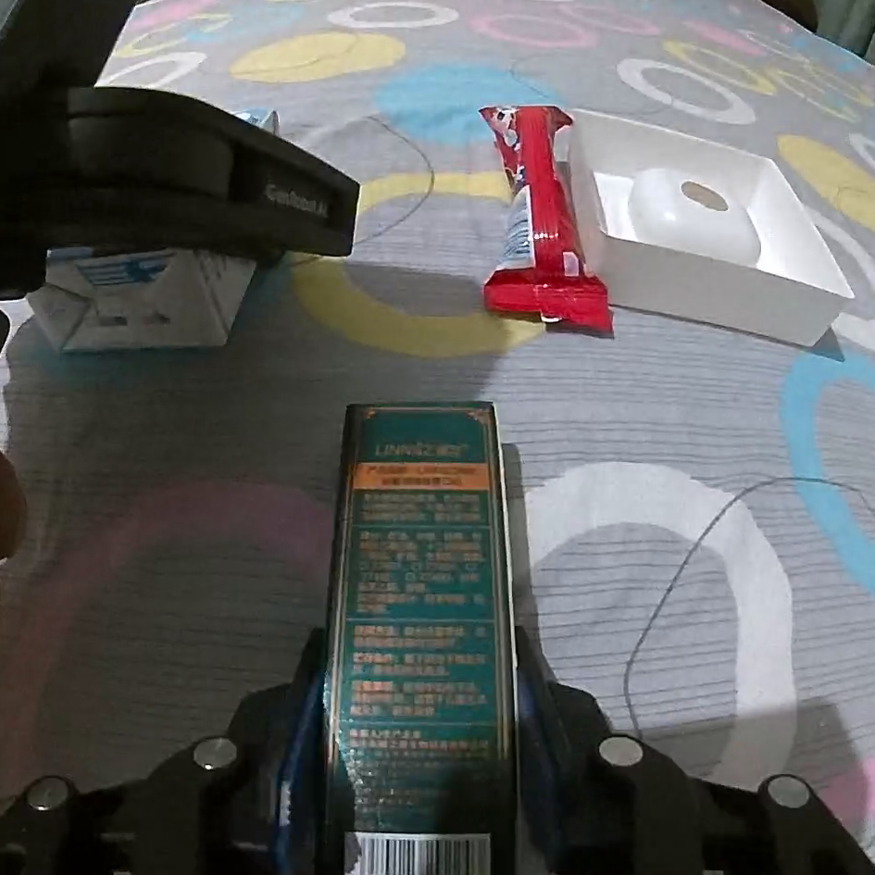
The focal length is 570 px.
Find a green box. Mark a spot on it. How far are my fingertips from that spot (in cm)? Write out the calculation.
Where the fingertips would meet: pixel (424, 666), depth ~ 12.9 cm
Green box: pixel (421, 656), depth ~ 9.8 cm
Forward = object depth - fingertip depth = 9.8 - 12.9 = -3.1 cm
Right of the fingertips ~ -0.1 cm
Down from the fingertips ~ -1.1 cm
Straight-line distance = sqrt(forward**2 + right**2 + down**2) = sqrt((-3.1)**2 + (-0.1)**2 + (-1.1)**2) = 3.3 cm
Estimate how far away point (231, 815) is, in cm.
6.5
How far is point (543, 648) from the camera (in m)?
0.119
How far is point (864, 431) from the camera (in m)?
0.154
